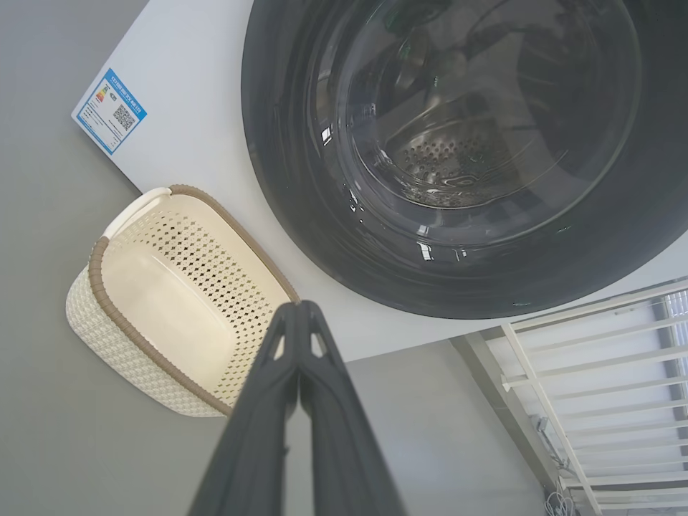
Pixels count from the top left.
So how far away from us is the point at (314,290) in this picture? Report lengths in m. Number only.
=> 0.548
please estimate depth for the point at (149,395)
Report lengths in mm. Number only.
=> 421
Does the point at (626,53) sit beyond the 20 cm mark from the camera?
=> Yes
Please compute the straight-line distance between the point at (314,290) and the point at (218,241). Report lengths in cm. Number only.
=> 16.5
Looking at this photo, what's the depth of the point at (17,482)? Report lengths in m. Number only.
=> 0.286
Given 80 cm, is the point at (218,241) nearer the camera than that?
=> Yes
